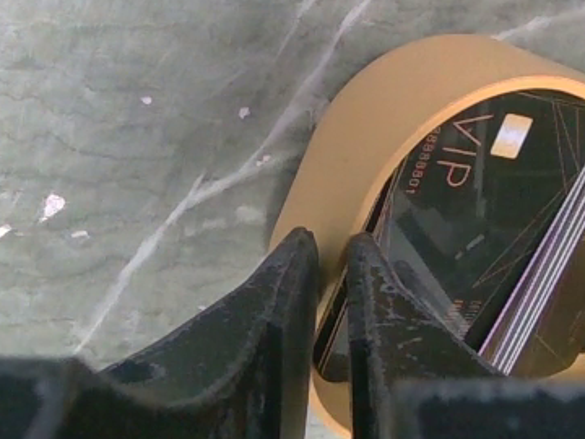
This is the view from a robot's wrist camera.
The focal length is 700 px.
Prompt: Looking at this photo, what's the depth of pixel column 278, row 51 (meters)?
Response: The distance from the camera to pixel column 278, row 51 is 0.165 m.

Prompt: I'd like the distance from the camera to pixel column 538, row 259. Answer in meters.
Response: From the lens, pixel column 538, row 259 is about 0.192 m away.

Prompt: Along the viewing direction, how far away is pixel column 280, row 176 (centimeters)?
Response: The depth of pixel column 280, row 176 is 18.3 cm.

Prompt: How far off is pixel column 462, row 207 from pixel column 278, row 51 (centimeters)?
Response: In the real scene, pixel column 278, row 51 and pixel column 462, row 207 are separated by 5.9 cm, point to point.

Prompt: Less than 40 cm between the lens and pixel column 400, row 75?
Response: Yes.

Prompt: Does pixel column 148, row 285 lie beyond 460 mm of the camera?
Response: No.

